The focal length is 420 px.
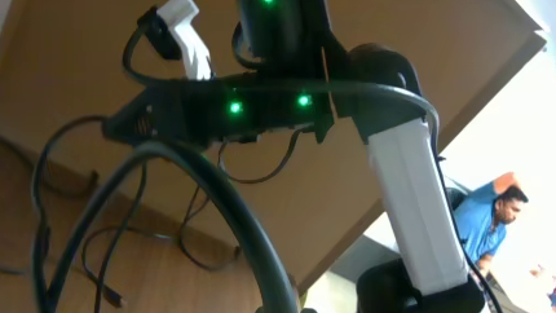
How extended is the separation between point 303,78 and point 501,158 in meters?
2.636

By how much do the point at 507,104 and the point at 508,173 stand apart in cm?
47.8

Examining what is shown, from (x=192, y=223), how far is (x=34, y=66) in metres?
0.456

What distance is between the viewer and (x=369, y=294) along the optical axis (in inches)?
17.50

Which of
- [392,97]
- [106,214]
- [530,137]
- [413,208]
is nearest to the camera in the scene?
[392,97]

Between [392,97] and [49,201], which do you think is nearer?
[392,97]

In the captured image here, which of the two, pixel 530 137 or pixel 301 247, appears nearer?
pixel 301 247

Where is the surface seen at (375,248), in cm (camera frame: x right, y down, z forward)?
(64.1, 60.7, 269.9)

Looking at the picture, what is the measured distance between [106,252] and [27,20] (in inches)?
17.90

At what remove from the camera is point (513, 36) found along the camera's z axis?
82.8 centimetres

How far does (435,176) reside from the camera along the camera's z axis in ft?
1.205

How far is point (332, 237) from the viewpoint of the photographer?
3.420ft

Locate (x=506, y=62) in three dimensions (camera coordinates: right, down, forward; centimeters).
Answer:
(46.8, -19.2, 85.0)

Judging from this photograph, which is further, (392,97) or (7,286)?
(7,286)

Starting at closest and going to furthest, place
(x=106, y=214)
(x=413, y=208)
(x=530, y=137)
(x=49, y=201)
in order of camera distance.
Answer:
(x=413, y=208) < (x=49, y=201) < (x=106, y=214) < (x=530, y=137)

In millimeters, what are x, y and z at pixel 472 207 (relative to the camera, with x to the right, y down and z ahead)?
(1324, 348, 2783)

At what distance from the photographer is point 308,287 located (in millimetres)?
1069

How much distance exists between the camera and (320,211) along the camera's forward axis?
1.010 metres

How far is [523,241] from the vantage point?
2.804 meters

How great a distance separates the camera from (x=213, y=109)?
1.177ft

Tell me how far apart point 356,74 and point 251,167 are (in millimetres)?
641

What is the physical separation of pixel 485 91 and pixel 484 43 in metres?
0.097

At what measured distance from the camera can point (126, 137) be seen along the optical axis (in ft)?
1.285
